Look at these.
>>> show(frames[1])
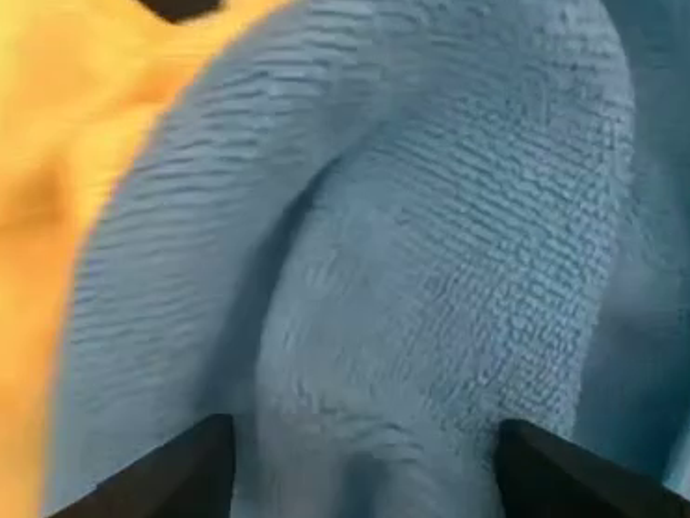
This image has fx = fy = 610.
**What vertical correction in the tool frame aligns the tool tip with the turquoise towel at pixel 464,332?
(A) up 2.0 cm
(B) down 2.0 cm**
A

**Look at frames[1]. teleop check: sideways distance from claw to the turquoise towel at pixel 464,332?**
Right 1.5 cm.

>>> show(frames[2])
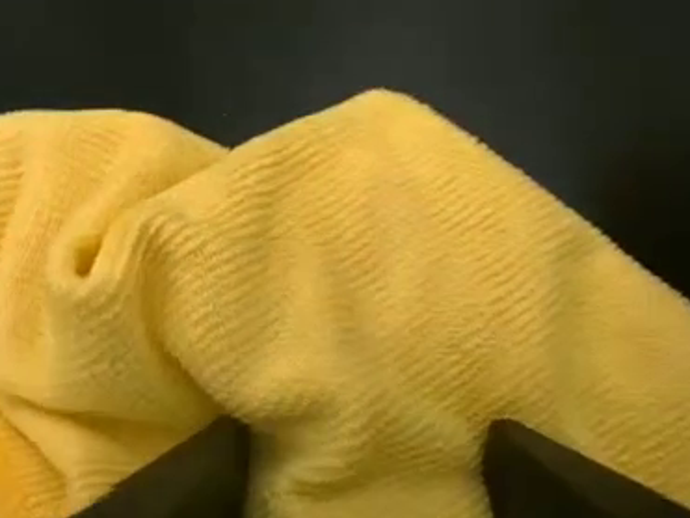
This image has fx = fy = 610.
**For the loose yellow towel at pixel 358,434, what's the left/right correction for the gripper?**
Left 0.4 cm.

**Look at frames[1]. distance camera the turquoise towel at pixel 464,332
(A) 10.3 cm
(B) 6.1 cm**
A

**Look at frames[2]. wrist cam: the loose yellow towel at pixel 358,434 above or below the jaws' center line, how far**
Up 0.8 cm.

